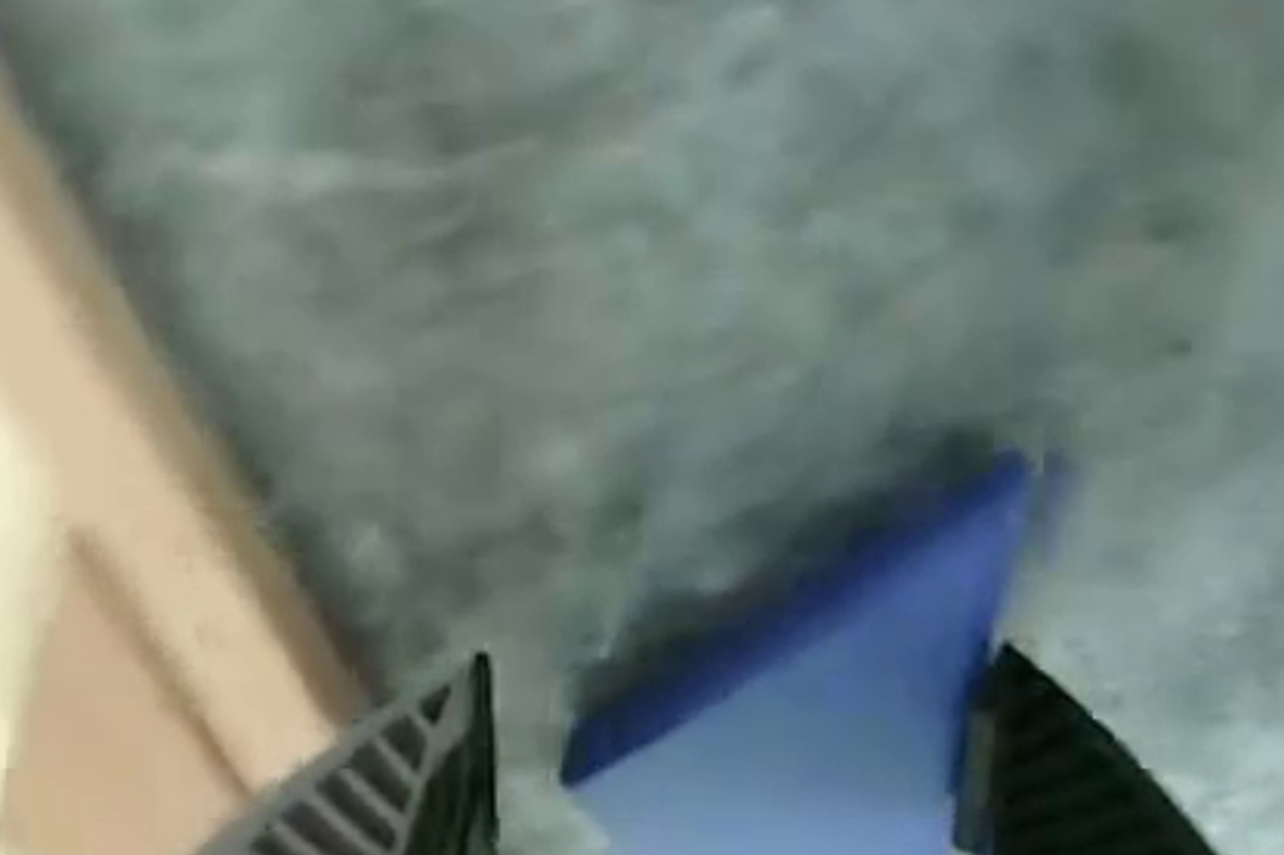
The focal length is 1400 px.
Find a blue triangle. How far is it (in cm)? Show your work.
Location: (776, 776)
Edges: (625, 696), (952, 776)
Apparent size = √((952 - 625)² + (776 - 696)²) = 337 px
Real size ≈ 2.8 cm
Distance = focal length · real size / apparent size = 1400 · 2.8 / 337 = 11.6 cm
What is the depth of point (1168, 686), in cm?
12.1
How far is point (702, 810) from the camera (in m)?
0.118
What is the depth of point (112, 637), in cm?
11.2
